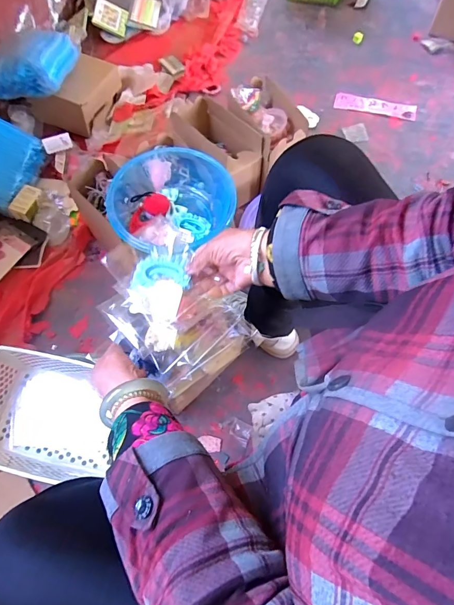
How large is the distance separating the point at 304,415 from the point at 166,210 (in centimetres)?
52.6

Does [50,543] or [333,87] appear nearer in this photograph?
[50,543]

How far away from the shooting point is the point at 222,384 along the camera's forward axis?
2.650 feet

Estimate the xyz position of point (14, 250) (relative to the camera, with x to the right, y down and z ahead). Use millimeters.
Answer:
(-523, -126, 915)

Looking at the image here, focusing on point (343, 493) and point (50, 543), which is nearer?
point (343, 493)

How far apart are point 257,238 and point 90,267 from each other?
0.62m

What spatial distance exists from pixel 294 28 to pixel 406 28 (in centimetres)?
38.1

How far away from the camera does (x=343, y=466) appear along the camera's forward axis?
0.696 ft

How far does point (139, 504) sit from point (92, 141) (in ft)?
3.28

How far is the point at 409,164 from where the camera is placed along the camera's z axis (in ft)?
3.56

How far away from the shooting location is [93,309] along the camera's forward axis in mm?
892

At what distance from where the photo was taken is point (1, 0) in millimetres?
1035

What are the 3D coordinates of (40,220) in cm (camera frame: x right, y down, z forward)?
(-47.3, -20.5, 95.2)

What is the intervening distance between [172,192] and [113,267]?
0.29 meters

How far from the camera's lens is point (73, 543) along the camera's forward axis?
1.056ft

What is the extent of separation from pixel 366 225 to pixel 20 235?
865mm

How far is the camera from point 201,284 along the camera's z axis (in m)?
0.51

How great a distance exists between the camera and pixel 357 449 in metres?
0.21

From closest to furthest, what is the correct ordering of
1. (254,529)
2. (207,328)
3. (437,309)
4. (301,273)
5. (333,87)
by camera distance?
(437,309) → (254,529) → (301,273) → (207,328) → (333,87)

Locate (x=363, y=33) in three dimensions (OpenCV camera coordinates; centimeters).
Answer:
(44.8, -88.6, 132.8)

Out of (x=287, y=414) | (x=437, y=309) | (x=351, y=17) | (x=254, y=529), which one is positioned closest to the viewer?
(x=437, y=309)

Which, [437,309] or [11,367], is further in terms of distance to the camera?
[11,367]

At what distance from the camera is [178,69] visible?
126.5cm
